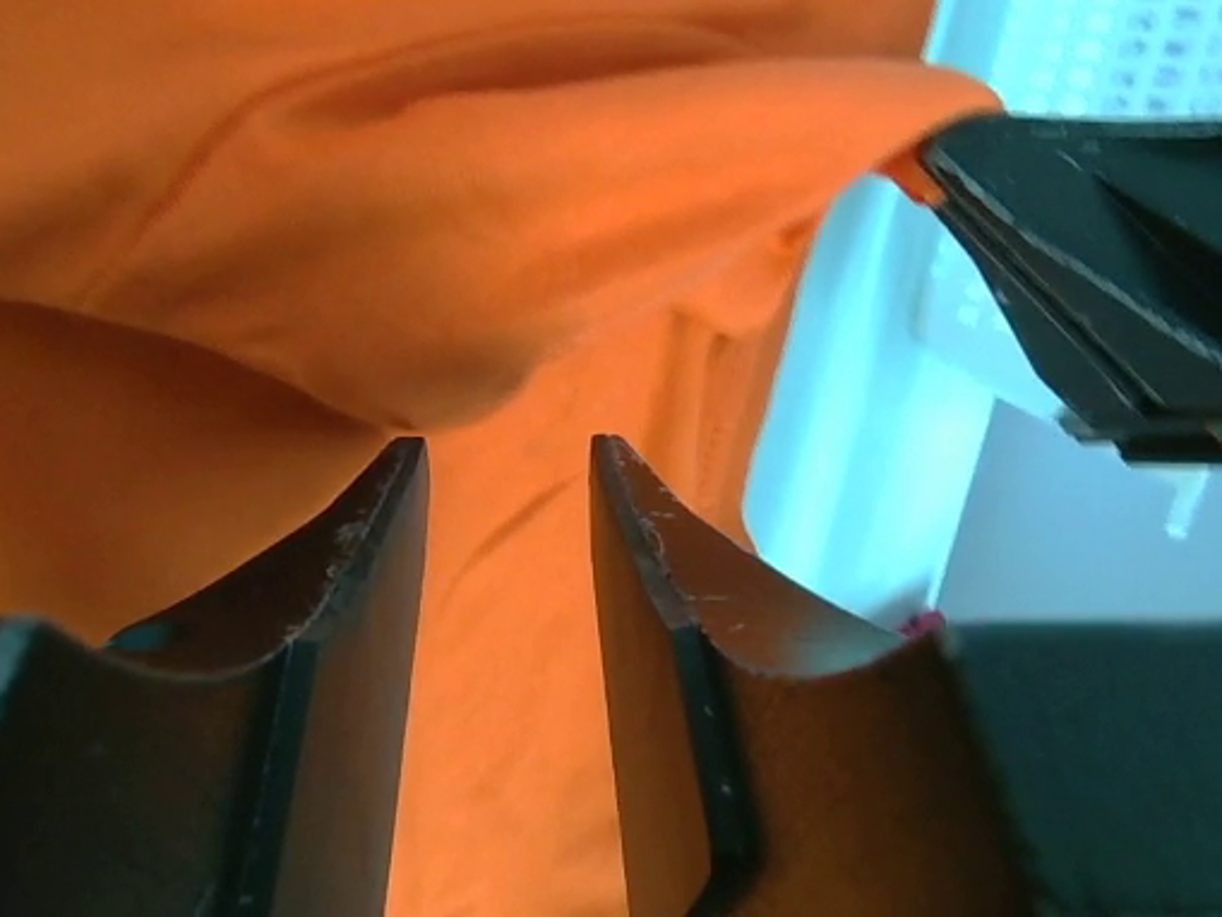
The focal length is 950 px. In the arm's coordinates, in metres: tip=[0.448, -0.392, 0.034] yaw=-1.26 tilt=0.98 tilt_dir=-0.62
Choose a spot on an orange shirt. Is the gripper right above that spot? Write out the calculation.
Orange shirt: pixel (222, 126)
Going straight down, the gripper lands at: (447, 436)
Offset right in the image ≈ -0.033 m
Offset up in the image ≈ 0.054 m
Image right, in the arm's axes = (cos(yaw), sin(yaw)) = (cos(-1.26), sin(-1.26)) = (0.306, -0.952)
Image up, in the arm's axes = (-sin(yaw), cos(yaw)) = (0.952, 0.306)
Move = offset right × image right + offset up × image up = -0.033 × (0.306, -0.952) + 0.054 × (0.952, 0.306) = (0.041, 0.048) m
Target = tip + move = (0.448, -0.392) + (0.041, 0.048) = (0.489, -0.344) m
Distance to move = √(0.041² + 0.048²) = 0.063 m
Lined up (within 0.02 m)? 0.063 ≥ 0.02, so no
